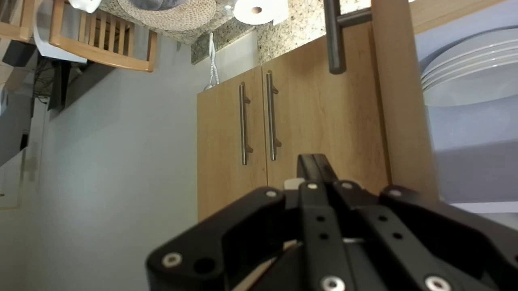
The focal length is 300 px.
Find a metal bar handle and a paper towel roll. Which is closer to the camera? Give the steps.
Metal bar handle: at (247, 150), depth ≈ 73.9 cm
Paper towel roll: at (256, 12), depth ≈ 96.9 cm
Compare the depths: 73.9 < 96.9
Answer: metal bar handle
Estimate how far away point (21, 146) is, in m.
2.919
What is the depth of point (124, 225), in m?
1.945
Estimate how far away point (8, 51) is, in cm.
238.7
